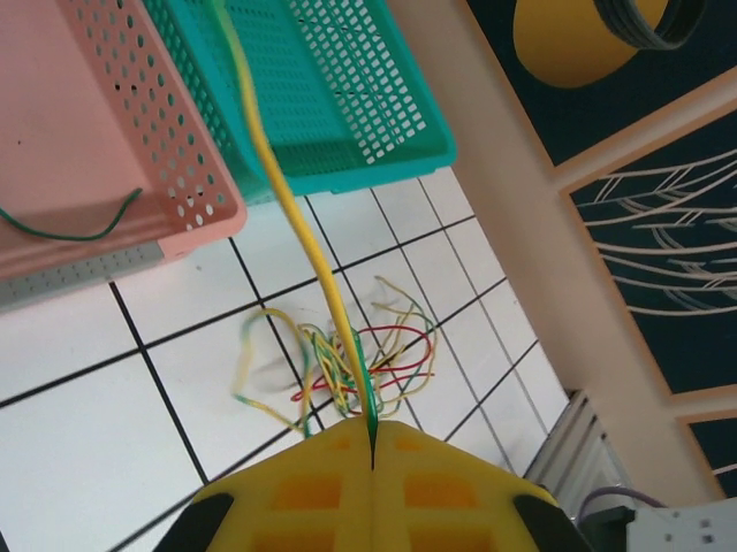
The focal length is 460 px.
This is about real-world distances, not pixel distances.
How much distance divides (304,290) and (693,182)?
484 millimetres

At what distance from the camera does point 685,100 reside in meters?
0.524

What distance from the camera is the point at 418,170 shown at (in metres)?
0.407

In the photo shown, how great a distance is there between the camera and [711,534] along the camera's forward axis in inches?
11.81

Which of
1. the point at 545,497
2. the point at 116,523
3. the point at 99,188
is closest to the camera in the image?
the point at 545,497

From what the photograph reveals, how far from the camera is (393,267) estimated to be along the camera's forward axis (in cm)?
50.0

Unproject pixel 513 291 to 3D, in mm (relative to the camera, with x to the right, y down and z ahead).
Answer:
(211, 19, 656)

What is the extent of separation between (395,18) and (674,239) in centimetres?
51.7

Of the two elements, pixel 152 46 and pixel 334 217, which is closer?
pixel 152 46

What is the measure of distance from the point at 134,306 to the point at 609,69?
595 millimetres

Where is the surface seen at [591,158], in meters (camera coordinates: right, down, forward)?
(0.299, -0.160, 0.601)

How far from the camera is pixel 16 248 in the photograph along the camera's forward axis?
271mm

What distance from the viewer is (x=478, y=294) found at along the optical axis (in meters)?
0.591

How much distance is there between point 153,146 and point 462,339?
0.377 metres

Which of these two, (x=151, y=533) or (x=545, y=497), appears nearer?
(x=545, y=497)

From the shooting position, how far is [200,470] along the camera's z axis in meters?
0.298

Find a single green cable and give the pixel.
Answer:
[84,238]

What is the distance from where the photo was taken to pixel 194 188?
31.2 centimetres
